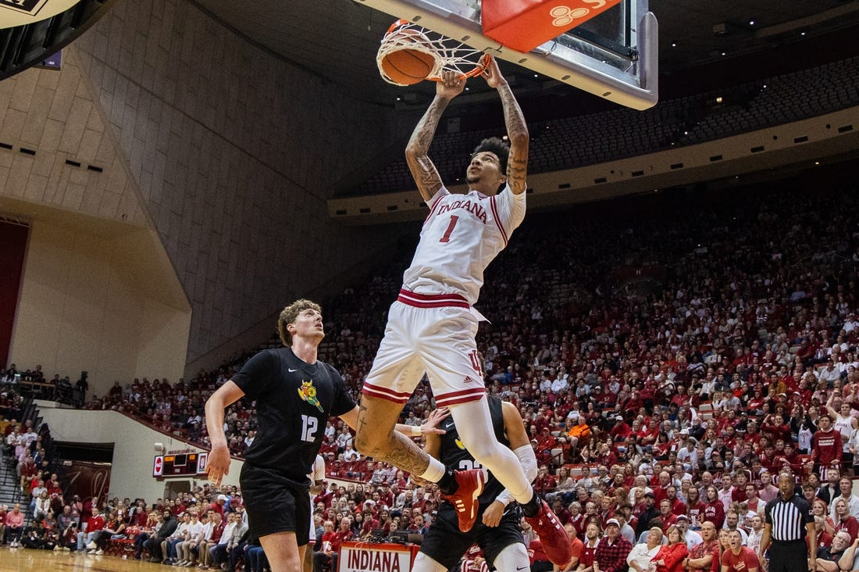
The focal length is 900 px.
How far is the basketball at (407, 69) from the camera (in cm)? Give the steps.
Edge pixels: (379, 65), (435, 63)
Actual size ≈ 32.8 cm
Apparent size = √((435 − 379)² + (65 − 63)²) = 56 px
Depth = focal length × actual size ÷ apparent size = 900 × 32.8 ÷ 56 = 527.1 cm
